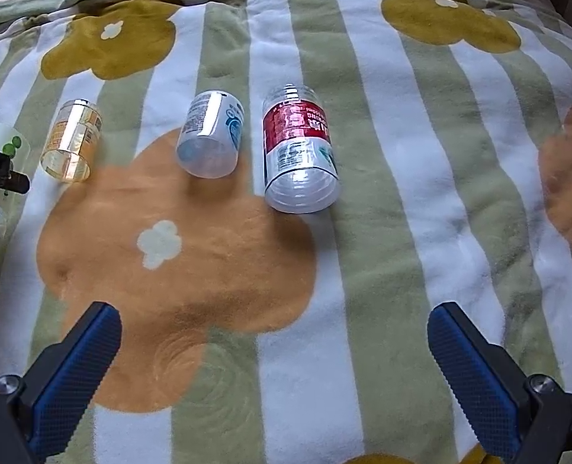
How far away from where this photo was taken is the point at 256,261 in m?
0.300

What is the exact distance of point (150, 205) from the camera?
13.01 inches

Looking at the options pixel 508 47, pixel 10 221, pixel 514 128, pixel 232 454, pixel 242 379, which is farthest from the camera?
pixel 508 47

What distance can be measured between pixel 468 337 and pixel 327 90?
35.9 cm

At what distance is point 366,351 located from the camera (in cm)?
26.1

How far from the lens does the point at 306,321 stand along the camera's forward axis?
0.275 meters

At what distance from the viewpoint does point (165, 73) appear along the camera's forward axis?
420 millimetres

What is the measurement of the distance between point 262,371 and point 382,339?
9.3 centimetres

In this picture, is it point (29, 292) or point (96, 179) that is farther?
point (96, 179)

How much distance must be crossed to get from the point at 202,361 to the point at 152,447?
3.23 inches

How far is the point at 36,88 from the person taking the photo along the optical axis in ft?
1.327

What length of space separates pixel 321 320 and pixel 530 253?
224mm

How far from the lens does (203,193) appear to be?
33.7 centimetres

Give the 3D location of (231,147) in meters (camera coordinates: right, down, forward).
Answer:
(-0.049, -0.077, 0.323)

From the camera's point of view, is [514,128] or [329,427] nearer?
[329,427]

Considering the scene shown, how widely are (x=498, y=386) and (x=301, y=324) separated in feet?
0.672

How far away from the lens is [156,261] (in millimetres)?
301

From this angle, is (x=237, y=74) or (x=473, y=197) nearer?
(x=473, y=197)

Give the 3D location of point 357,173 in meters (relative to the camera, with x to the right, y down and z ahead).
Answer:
(0.070, -0.056, 0.348)

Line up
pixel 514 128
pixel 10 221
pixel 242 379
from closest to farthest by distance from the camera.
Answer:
pixel 242 379 < pixel 10 221 < pixel 514 128

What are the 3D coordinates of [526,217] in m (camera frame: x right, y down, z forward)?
(0.252, -0.010, 0.321)

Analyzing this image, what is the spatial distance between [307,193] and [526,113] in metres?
0.320

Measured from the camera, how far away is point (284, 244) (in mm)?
307
